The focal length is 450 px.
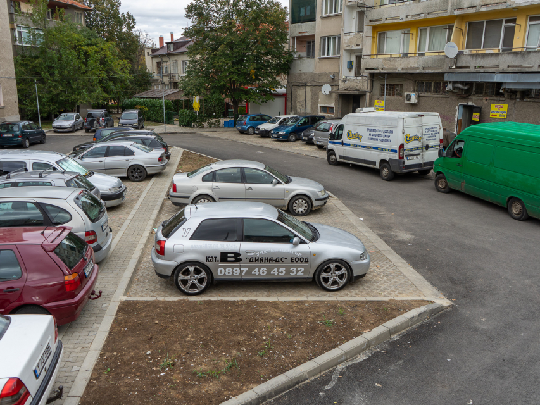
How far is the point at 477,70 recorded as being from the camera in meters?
21.8

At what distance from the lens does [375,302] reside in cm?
748

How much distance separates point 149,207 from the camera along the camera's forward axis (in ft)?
43.7

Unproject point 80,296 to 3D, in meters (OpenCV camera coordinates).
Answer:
(-2.68, 1.32, 6.35)

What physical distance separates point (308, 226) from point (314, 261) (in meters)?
1.14

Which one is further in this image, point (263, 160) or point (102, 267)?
point (263, 160)

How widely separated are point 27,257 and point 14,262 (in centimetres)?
18

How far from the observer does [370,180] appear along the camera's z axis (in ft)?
59.7

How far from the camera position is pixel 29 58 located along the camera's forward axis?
41861 millimetres

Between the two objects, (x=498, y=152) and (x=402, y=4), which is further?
(x=402, y=4)

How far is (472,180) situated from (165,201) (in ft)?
31.3

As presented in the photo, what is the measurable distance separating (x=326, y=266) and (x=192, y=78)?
31696 millimetres

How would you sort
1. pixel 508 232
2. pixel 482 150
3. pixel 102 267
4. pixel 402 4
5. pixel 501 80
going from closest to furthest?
pixel 102 267, pixel 508 232, pixel 482 150, pixel 501 80, pixel 402 4

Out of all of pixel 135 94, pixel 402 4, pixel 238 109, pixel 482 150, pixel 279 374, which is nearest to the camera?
pixel 279 374

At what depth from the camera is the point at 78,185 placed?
10780 millimetres

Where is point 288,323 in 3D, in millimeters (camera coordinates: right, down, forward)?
(279, 1790, 6705)

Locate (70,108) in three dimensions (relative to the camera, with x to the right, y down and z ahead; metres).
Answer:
(-19.17, -9.04, 43.26)

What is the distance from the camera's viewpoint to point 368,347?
6.28 metres

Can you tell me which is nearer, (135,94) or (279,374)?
(279,374)

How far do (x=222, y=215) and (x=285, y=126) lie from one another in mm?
23576

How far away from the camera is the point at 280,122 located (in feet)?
108

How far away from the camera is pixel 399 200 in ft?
48.4

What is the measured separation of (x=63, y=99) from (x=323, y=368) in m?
43.2
